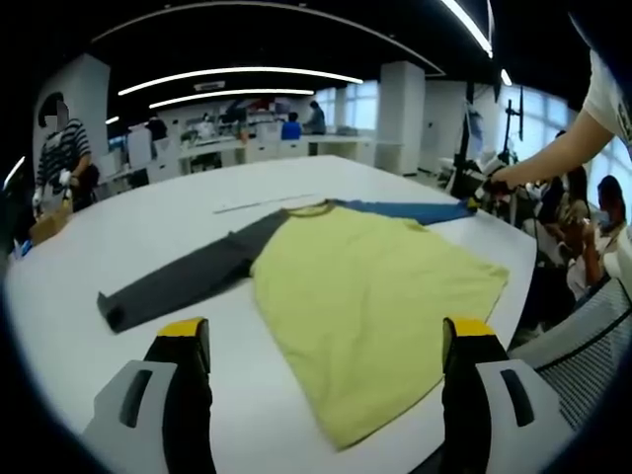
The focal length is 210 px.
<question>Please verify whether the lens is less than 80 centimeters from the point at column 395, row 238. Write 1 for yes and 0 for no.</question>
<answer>1</answer>
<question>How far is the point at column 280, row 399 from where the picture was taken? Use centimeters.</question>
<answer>14 centimeters.</answer>
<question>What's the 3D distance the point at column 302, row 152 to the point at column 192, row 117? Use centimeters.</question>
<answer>429 centimeters.</answer>
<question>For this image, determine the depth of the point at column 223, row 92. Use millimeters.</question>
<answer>4112 millimeters.</answer>
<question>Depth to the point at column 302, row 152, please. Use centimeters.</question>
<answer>247 centimeters.</answer>
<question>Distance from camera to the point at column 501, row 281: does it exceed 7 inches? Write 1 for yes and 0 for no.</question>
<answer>1</answer>
